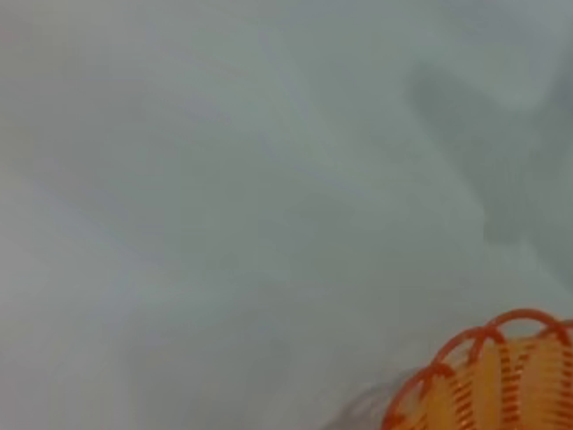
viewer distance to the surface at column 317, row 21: 54 centimeters
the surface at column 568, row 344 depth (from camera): 37 centimeters
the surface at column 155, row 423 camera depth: 35 centimeters
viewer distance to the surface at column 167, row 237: 40 centimeters
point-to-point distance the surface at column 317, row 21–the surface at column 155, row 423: 26 centimeters
